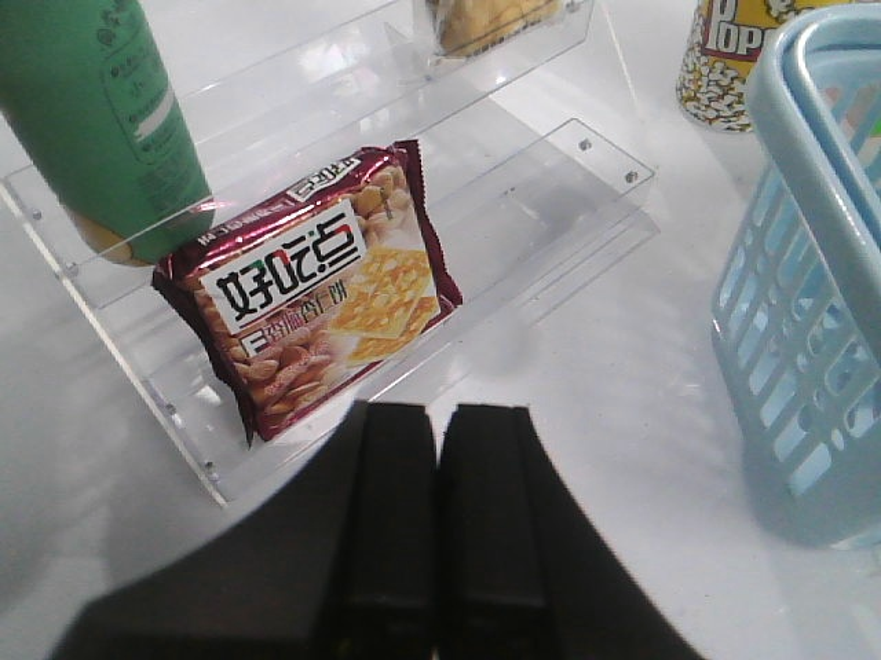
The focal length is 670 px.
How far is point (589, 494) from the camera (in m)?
0.371
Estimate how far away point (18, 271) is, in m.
0.463
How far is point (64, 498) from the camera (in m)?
0.372
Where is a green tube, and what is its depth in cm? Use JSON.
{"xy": [103, 117], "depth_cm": 26.6}
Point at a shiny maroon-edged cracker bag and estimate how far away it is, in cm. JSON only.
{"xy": [315, 296], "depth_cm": 34.2}
